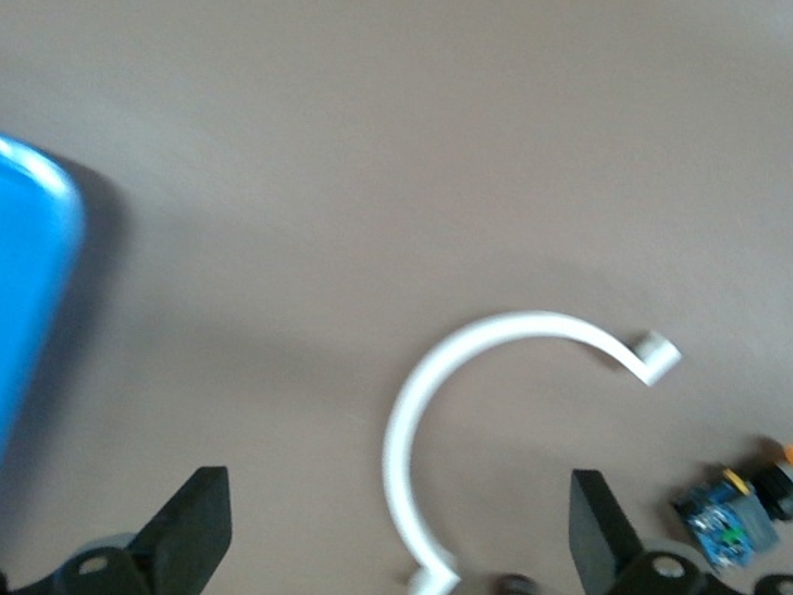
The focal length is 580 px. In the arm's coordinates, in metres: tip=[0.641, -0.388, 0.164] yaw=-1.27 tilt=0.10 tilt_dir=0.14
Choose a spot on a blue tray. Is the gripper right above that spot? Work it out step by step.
Blue tray: pixel (18, 213)
Spot straight below the gripper: (413, 402)
Error right in the image ≈ -0.221 m
Error up in the image ≈ 0.108 m
Image right, in the arm's axes = (cos(yaw), sin(yaw)) = (cos(-1.27), sin(-1.27)) = (0.296, -0.955)
Image up, in the arm's axes = (-sin(yaw), cos(yaw)) = (0.955, 0.296)
Move = error right × image right + error up × image up = -0.221 × (0.296, -0.955) + 0.108 × (0.955, 0.296) = (0.038, 0.243) m
Target = tip + move = (0.641, -0.388) + (0.038, 0.243) = (0.679, -0.145) m
Length of the move = √(0.038² + 0.243²) = 0.246 m
Lined up (within 0.02 m)? 0.246 ≥ 0.02, so no
